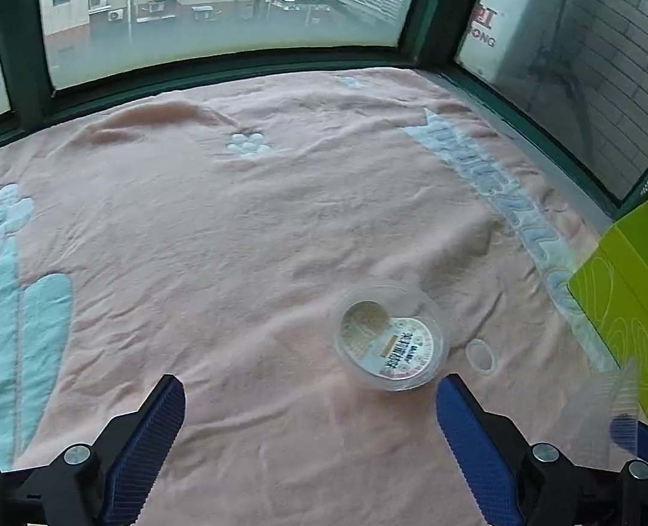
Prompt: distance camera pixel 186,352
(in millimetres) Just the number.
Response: 203

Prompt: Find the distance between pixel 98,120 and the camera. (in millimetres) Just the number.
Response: 322

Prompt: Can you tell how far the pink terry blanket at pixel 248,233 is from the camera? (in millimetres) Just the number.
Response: 268

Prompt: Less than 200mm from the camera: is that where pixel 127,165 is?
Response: no

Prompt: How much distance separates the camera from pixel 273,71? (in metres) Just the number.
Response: 0.456

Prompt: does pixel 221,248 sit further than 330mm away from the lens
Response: no

